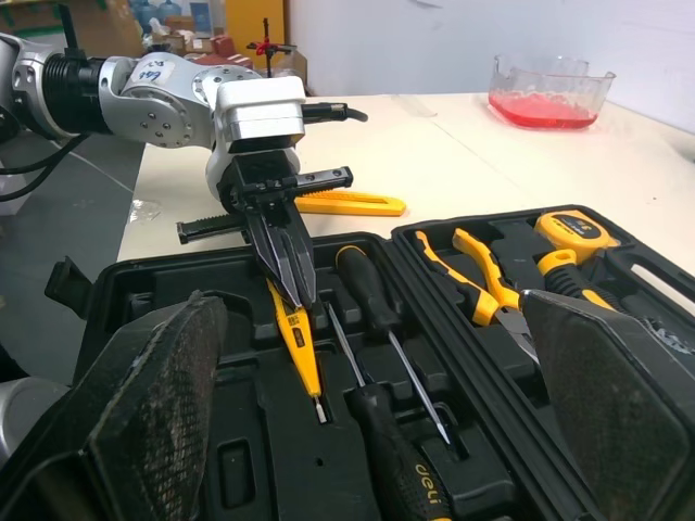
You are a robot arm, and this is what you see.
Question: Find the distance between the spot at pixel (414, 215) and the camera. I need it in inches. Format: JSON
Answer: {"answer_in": 16.0}

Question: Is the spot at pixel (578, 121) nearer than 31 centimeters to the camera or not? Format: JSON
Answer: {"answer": false}

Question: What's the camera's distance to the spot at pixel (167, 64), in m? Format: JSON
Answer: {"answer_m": 0.304}

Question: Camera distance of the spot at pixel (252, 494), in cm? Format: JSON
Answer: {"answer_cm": 18.5}

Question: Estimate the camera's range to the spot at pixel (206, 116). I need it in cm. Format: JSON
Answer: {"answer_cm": 30.1}

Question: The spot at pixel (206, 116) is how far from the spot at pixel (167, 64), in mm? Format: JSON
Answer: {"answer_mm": 49}

